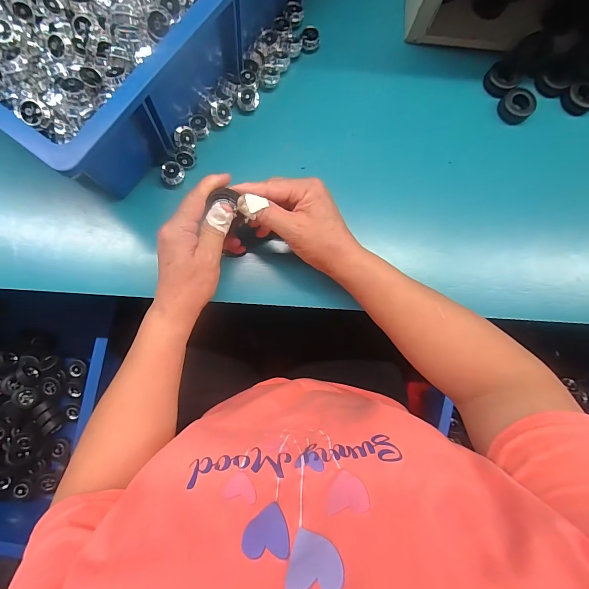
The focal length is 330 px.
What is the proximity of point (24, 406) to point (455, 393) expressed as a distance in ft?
2.057

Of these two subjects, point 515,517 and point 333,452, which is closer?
point 515,517

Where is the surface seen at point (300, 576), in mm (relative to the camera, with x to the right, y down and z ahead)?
(2, 137, 154)

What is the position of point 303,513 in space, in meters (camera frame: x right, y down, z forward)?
(0.004, 0.127, 0.186)

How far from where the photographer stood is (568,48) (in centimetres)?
45.0

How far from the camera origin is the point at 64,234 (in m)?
0.350

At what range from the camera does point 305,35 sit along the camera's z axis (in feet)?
1.373

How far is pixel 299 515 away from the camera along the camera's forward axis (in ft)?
0.603

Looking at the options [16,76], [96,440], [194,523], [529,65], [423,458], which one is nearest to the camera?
[194,523]

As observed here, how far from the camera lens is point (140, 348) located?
29.3 centimetres

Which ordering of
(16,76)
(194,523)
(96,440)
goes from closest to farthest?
(194,523) < (96,440) < (16,76)

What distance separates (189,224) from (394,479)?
0.253m

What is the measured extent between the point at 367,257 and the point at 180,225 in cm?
17.3

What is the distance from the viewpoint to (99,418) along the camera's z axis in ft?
0.924

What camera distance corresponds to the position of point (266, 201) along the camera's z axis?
0.298 metres

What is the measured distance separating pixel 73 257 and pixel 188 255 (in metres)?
0.164

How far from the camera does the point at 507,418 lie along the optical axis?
0.928ft

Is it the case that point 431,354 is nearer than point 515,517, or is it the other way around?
point 515,517

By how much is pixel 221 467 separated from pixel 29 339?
524 millimetres

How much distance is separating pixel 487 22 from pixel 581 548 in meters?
0.569

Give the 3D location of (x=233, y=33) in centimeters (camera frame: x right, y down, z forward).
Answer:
(-6.4, -26.4, 33.5)

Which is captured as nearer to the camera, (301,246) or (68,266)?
(301,246)

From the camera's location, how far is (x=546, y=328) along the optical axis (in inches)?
23.67
